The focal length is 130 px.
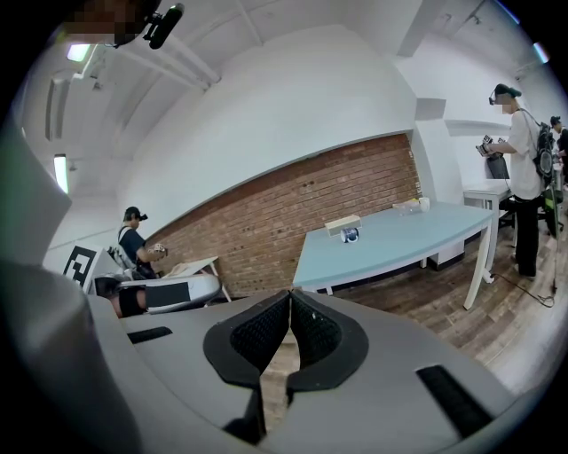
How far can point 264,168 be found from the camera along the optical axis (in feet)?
3.732

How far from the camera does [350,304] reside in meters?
0.079

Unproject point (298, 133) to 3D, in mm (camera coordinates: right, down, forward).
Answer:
(75, -795, 1009)

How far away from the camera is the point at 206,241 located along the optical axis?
162.6 centimetres

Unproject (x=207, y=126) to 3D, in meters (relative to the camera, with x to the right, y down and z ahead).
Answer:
(-0.916, -1.112, 1.143)

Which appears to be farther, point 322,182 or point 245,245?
point 245,245

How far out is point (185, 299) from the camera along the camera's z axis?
0.102 meters

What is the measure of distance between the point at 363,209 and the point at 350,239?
1.972 ft

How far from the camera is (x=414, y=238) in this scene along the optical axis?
49.3 centimetres

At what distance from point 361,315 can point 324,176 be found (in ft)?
4.115

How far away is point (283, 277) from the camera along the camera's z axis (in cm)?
148.8

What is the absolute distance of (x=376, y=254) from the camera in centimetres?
52.2

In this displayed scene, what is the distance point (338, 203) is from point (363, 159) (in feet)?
1.570

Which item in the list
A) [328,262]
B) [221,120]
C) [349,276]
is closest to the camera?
[349,276]

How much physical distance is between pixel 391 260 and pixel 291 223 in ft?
3.200

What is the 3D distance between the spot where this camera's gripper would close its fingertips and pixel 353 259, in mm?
552

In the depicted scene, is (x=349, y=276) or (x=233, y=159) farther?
(x=233, y=159)

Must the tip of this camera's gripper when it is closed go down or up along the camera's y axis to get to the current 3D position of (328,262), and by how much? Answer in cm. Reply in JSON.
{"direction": "down", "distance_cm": 12.2}

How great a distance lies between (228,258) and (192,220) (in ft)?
2.476

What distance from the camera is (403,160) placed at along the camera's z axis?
972 millimetres

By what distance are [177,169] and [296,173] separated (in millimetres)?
1530

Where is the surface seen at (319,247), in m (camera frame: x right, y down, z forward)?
(0.191, 0.136, 0.830)

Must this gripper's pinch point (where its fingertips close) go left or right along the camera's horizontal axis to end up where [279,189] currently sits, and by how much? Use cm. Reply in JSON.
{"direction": "left", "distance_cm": 9.8}

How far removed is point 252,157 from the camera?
1.135m

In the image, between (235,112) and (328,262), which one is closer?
(328,262)

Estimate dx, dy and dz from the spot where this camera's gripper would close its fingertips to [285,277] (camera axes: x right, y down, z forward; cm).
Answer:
(-4.4, 53.0, 137.7)

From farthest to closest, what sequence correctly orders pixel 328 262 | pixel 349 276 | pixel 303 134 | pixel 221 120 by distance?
pixel 221 120 > pixel 303 134 > pixel 328 262 > pixel 349 276
